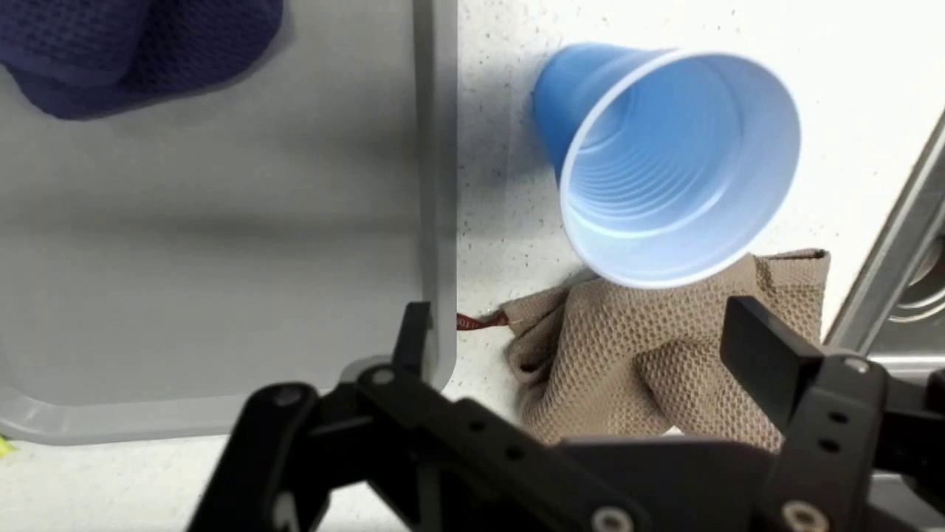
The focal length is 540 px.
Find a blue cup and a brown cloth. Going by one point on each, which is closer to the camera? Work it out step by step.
Blue cup: at (667, 123), depth ≈ 26.5 cm
Brown cloth: at (618, 368), depth ≈ 35.9 cm
Compare the depths: 26.5 < 35.9
Closer to the camera: blue cup
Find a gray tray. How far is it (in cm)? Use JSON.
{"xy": [227, 227], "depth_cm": 30.5}
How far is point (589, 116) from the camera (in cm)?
18.1
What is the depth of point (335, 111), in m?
0.280
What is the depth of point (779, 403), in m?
0.130
